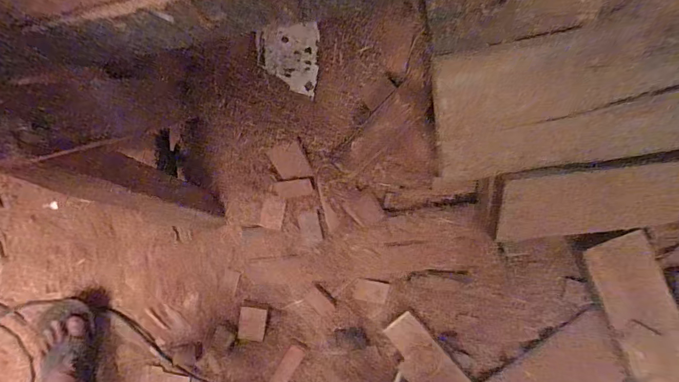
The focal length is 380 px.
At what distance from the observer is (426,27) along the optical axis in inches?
21.73

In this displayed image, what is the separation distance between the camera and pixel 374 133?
0.58 metres

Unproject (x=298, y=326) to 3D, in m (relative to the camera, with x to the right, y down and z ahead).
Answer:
(-0.087, 0.286, 0.798)

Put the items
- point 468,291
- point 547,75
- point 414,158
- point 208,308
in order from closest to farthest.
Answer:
point 547,75
point 414,158
point 468,291
point 208,308

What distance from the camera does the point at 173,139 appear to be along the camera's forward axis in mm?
694

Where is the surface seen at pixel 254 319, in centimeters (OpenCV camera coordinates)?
(-18.1, 27.2, 80.6)

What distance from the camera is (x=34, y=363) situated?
0.85m

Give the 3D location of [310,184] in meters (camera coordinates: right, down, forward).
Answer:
(-0.051, -0.012, 0.676)

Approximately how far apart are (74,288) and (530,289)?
101.4 centimetres

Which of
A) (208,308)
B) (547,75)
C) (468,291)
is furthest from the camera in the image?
(208,308)

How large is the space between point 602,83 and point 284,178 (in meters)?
0.50

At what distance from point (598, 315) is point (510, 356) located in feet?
0.64

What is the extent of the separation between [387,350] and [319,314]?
0.16 m

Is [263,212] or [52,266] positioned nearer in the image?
[263,212]

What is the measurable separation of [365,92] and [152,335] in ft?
2.33

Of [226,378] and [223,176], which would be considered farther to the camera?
[226,378]

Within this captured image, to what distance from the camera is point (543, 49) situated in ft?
1.75

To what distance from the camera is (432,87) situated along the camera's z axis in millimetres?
576

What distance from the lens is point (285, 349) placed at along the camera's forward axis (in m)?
0.81

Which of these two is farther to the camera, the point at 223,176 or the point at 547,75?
the point at 223,176

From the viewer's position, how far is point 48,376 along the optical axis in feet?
2.53

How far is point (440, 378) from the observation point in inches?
29.97

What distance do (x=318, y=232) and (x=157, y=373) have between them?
0.50 metres
